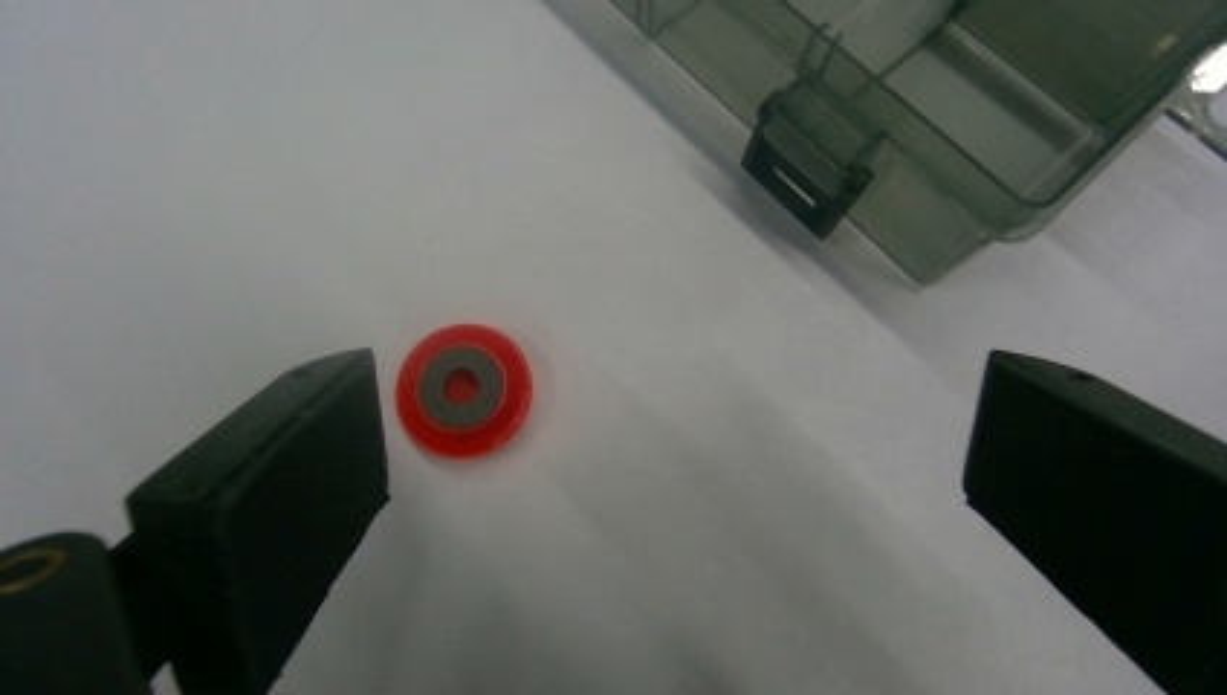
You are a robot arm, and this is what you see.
What depth does the camera see the red disc seen at (x=452, y=430) at? Measure in cm. Format: JSON
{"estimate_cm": 13.0}
Judging by the image, how wide do you think the red disc seen at (x=452, y=430) is? Measure in cm. Format: JSON
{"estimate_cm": 2.8}
